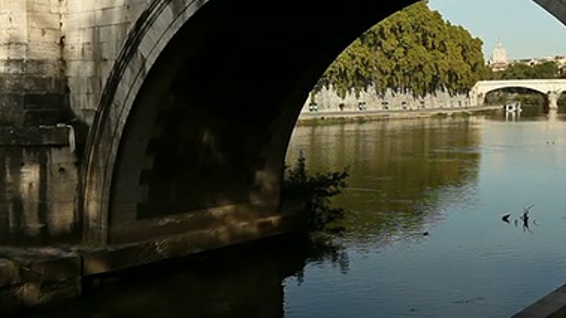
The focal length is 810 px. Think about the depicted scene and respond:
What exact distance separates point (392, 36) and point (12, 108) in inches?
1869

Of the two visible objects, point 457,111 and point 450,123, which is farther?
point 457,111

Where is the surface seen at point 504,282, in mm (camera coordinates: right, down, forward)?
(3032, 1711, 11488)

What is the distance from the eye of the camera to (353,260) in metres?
12.9

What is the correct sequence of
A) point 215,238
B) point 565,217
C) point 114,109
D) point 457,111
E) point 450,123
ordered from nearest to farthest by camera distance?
point 114,109 → point 215,238 → point 565,217 → point 450,123 → point 457,111

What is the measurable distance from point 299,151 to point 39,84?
20013 millimetres

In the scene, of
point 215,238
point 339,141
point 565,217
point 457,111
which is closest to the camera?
point 215,238

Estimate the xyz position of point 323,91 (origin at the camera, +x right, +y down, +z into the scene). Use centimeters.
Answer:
(257, -433, 5253)

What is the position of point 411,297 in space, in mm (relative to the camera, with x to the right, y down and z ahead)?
(1650, 1798, 10654)

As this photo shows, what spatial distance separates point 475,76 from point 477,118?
37.3 feet

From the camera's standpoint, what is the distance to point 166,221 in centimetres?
1198

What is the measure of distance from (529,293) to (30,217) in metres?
6.64

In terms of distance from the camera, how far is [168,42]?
9.82 meters

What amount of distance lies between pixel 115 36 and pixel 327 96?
42750 mm

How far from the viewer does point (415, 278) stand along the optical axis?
11657mm

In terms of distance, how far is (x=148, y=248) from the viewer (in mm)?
11321

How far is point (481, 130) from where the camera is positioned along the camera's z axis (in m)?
45.9

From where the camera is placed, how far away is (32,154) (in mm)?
10476

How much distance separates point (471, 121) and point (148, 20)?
48.8 meters

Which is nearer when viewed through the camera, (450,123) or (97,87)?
(97,87)

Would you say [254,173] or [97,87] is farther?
[254,173]

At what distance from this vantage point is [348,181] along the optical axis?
2164cm

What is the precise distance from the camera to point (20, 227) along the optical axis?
414 inches
